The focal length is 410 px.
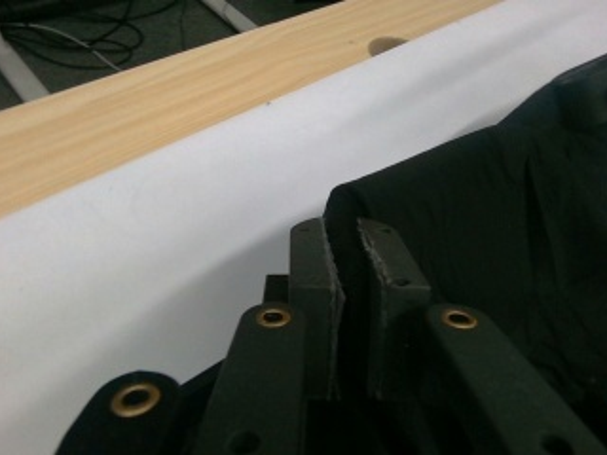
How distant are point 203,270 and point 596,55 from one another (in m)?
0.360

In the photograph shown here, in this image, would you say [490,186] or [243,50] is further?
[243,50]

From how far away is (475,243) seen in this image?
0.167 metres

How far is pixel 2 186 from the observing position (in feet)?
0.690

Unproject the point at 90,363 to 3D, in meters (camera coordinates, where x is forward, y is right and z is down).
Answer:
(0.147, -0.077, 0.049)

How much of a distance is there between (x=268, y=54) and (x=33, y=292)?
233 millimetres

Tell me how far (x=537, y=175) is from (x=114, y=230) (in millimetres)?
193

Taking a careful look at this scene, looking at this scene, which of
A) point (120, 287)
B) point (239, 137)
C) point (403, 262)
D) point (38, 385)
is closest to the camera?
point (403, 262)

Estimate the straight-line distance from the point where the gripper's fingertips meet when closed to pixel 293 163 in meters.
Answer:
0.114

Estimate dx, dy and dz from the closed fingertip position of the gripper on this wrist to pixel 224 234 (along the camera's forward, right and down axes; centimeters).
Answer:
(7.3, -4.5, -0.5)

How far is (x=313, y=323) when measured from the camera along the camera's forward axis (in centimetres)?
7.8

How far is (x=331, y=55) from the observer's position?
323 millimetres

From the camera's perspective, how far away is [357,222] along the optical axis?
111mm

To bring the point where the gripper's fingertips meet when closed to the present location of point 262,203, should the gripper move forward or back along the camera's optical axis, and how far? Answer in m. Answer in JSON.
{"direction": "forward", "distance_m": 0.086}

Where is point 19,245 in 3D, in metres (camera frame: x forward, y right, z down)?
(0.169, -0.118, 0.007)

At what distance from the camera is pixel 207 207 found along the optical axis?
194mm

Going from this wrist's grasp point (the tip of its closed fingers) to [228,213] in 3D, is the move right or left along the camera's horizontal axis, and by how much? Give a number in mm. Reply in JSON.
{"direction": "left", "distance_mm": 45}

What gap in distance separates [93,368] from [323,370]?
0.106 m

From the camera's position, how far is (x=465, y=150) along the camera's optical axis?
174 mm

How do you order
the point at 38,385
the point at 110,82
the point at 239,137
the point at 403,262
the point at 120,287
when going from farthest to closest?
the point at 110,82 > the point at 239,137 > the point at 120,287 > the point at 38,385 > the point at 403,262

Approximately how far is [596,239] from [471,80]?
152 millimetres

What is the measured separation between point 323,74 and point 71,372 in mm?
251

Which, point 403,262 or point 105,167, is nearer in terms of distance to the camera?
point 403,262

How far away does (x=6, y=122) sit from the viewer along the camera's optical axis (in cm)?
23.6

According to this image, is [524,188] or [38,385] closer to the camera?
[38,385]

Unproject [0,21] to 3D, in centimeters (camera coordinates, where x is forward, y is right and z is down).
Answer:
(131.4, -97.3, -66.2)

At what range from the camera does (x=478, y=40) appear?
324mm
